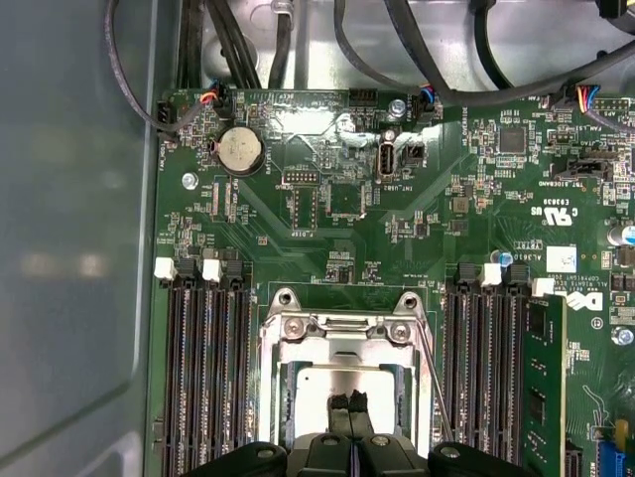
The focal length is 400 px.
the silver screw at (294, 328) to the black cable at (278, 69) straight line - 0.126 metres
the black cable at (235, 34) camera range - 0.192 metres
